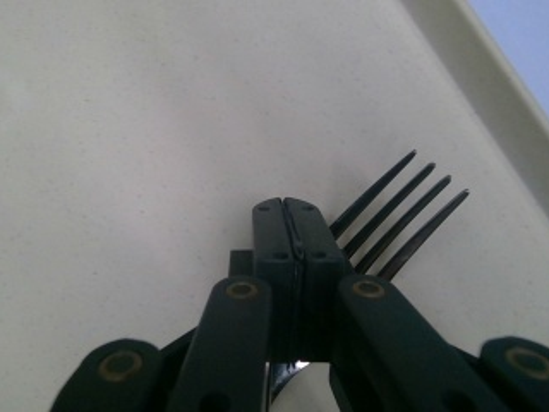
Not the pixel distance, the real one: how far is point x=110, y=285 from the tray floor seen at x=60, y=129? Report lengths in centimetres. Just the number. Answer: 5.0
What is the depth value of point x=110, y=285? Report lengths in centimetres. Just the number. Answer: 10.7
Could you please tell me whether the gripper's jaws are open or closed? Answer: Closed, or nearly so
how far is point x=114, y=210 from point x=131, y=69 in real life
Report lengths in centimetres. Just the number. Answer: 4.4
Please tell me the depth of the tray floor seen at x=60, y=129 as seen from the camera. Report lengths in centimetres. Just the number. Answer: 10.9
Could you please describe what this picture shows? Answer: A black robotic gripper is positioned over a metal fork lying on a pale, speckled surface with a raised edge at the upper right.
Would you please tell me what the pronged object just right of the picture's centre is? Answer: A fork
